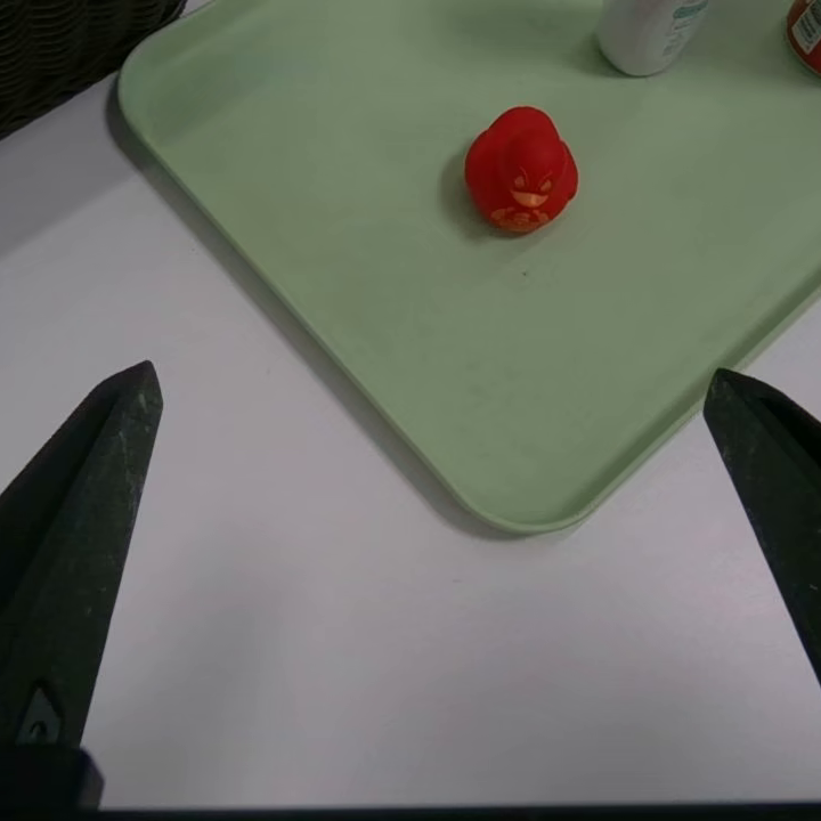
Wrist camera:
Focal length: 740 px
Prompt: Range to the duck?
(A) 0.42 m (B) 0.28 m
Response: (B)

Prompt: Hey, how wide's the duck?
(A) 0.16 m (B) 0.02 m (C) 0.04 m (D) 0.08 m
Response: (C)

